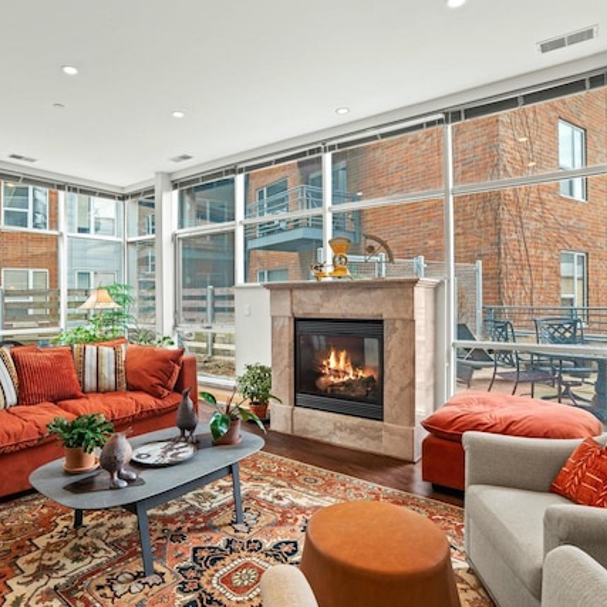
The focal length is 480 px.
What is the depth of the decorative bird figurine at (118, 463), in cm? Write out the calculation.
Opposite edges: (113, 434), (123, 487)
Real span ≈ 23.9 cm
Span in pixels = √((123 - 113)² + (487 - 434)²) = 54 px
Depth = focal length × real span / span in pixels = 480 × 23.9 / 54 = 212.4 cm
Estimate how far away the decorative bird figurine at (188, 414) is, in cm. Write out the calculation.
Opposite edges: (187, 388), (187, 440)
Real span ≈ 28.9 cm
Span in pixels = 440 - 388 = 52 px
Depth = focal length × real span / span in pixels = 480 × 28.9 / 52 = 266.8 cm
